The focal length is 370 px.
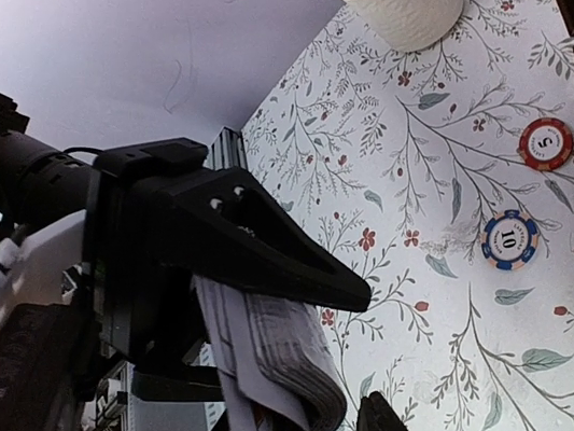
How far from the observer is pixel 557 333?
16.1cm

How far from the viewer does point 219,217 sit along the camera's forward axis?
0.11 metres

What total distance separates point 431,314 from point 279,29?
1.656ft

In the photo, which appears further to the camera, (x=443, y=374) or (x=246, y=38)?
(x=246, y=38)

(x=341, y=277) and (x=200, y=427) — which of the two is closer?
(x=341, y=277)

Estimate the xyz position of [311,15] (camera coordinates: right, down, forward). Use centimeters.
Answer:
(3.8, -32.9, 54.4)

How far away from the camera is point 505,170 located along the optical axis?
0.22m

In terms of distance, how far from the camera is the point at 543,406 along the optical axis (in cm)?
15.2

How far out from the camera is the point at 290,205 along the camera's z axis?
41.8 centimetres

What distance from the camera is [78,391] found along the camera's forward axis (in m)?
0.08

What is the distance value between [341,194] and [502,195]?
163 mm

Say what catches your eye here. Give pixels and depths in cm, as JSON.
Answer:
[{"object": "cream cup", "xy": [403, 1], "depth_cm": 27.4}, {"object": "deck", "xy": [280, 364], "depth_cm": 9.0}]

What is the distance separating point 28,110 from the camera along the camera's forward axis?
55.1 cm

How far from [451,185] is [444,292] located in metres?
0.08

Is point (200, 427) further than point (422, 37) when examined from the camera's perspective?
Yes

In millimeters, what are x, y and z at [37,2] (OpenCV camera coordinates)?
(-401, -338, 424)

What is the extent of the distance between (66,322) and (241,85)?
23.51 inches

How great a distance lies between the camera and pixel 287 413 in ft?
0.28
